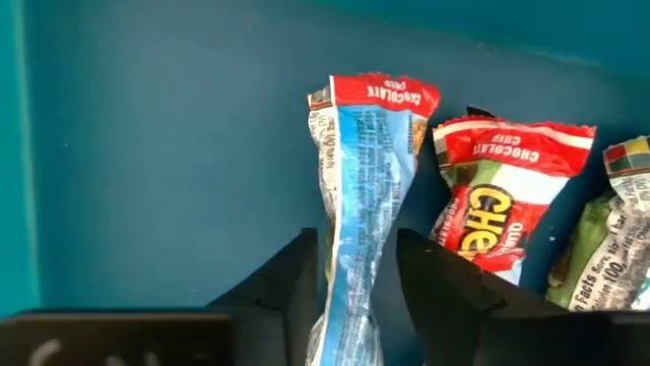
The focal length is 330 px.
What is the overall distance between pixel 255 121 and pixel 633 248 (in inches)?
4.83

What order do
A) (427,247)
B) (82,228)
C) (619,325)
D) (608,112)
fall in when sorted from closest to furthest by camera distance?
(619,325), (427,247), (608,112), (82,228)

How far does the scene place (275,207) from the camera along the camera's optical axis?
12.6 cm

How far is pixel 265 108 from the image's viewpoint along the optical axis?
0.116 meters

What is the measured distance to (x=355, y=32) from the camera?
4.24 inches

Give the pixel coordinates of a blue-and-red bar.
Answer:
[366,183]

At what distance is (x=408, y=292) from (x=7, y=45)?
0.511 ft

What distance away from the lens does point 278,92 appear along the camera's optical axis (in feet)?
0.375

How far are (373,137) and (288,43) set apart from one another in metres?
0.048

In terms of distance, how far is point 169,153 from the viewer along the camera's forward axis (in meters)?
0.123

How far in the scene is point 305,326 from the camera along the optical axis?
0.077 metres

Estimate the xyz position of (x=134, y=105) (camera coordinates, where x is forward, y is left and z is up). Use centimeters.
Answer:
(11.8, 7.0, 2.9)

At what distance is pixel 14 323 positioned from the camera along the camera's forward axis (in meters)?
0.034

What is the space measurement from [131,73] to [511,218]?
0.133 metres

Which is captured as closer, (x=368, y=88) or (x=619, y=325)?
(x=619, y=325)

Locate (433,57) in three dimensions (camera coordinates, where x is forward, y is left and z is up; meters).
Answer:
(0.109, -0.035, 0.042)

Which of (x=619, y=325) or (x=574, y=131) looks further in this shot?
(x=574, y=131)

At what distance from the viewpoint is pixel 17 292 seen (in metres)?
0.138
